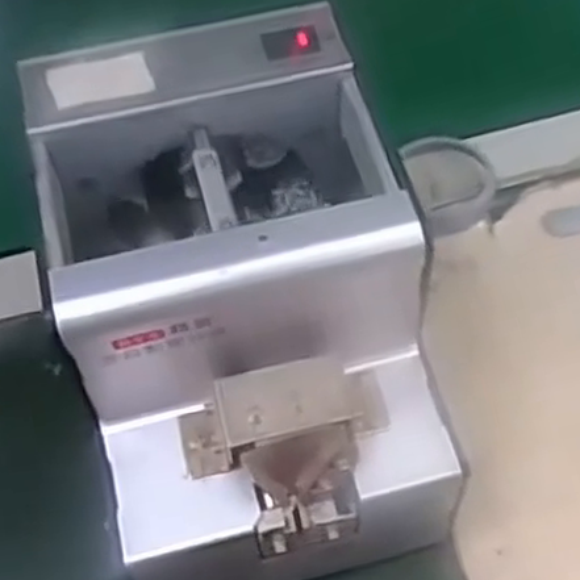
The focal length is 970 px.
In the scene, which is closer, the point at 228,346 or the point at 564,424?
the point at 228,346

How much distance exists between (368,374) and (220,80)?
121 mm

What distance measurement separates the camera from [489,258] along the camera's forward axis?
48.1 centimetres

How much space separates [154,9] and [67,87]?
1.020 feet

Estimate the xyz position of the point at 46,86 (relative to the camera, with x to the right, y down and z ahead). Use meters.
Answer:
(-0.087, -0.073, 0.350)

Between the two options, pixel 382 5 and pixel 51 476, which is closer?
pixel 51 476

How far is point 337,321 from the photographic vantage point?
1.176 feet

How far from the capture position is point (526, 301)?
0.464m

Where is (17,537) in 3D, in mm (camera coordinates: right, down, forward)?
(-115, 105, 415)

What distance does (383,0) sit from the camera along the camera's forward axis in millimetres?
670

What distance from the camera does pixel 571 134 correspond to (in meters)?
0.517

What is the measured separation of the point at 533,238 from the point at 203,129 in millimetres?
199

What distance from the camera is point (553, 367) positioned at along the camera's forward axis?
1.455ft

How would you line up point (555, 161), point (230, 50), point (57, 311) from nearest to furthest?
point (57, 311)
point (230, 50)
point (555, 161)

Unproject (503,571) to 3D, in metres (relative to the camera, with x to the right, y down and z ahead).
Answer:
(0.087, 0.115, 0.391)

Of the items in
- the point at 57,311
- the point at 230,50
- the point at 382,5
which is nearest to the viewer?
the point at 57,311

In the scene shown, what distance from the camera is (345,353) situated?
361 millimetres

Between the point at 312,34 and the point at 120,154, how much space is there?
8.5cm

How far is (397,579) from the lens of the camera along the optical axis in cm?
39.4

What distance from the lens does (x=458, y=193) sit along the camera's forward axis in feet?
1.643

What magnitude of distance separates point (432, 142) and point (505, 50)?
0.668ft

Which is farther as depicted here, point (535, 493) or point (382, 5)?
point (382, 5)

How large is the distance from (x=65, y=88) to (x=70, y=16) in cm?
29.6
